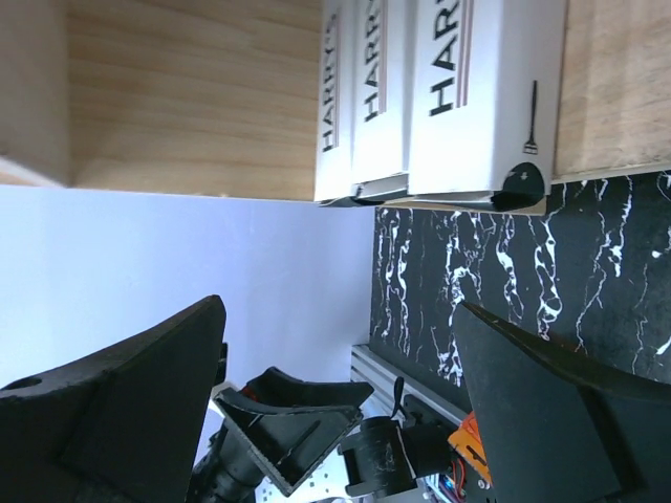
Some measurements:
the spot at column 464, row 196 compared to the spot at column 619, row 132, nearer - The spot at column 619, row 132
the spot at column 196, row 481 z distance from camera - 14.7 inches
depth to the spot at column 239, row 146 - 11.5 inches
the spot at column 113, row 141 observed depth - 10.2 inches
